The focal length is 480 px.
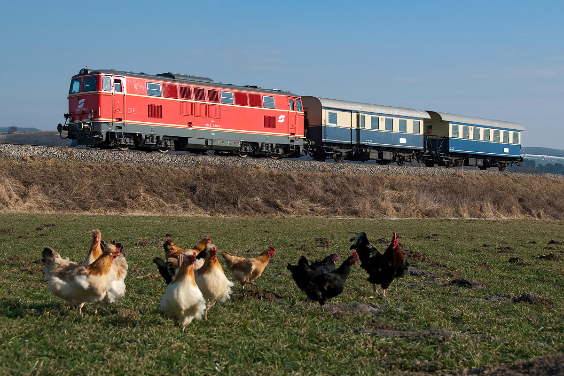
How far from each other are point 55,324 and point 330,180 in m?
25.2

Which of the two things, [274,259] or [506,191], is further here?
[506,191]

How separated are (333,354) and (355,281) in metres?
4.20

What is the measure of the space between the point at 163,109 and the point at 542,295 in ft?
70.4

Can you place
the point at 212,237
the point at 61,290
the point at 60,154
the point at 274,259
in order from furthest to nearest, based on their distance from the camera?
the point at 60,154 → the point at 212,237 → the point at 274,259 → the point at 61,290

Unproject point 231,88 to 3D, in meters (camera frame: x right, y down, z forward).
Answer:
(-2.97, -5.90, 28.64)

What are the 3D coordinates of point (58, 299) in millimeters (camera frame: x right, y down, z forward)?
(-3221, 1612, 6965)

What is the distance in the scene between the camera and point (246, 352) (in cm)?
502

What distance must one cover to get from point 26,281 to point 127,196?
16124mm

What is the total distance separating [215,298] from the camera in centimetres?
631

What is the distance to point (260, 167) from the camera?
2909 cm

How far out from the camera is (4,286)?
7.66m

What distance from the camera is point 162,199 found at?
2452 cm

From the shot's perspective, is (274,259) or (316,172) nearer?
(274,259)

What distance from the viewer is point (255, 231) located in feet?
57.5

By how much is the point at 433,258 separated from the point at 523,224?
606 inches

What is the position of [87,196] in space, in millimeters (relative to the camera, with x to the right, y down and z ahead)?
(-9369, 418, 23188)

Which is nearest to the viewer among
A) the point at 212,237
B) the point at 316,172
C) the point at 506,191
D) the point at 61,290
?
the point at 61,290

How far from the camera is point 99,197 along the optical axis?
23500 mm

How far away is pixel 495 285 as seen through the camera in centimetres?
903

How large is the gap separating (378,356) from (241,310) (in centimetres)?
231

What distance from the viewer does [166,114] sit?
85.1 feet
